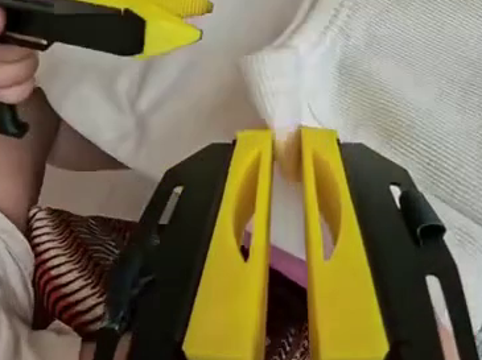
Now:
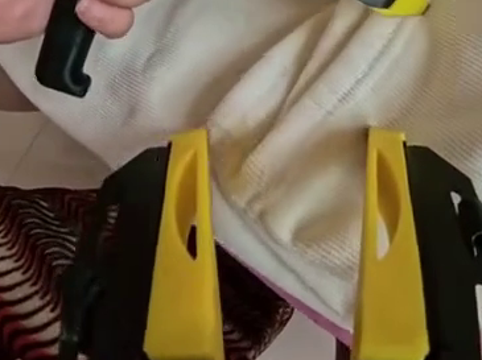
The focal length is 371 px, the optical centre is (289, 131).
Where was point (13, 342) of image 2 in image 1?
[63, 314]
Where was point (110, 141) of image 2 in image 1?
[120, 142]
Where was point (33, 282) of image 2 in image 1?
[77, 265]
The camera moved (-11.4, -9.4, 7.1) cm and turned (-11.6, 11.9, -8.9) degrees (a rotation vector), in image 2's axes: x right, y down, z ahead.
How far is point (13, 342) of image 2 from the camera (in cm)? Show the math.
Match in image 1: (63, 314)
Lens distortion: too large to triangulate
Depth by eye ≈ 23.6 cm
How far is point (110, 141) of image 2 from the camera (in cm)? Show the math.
Match in image 1: (120, 142)
Lens distortion: too large to triangulate
Depth by eye ≈ 23.3 cm
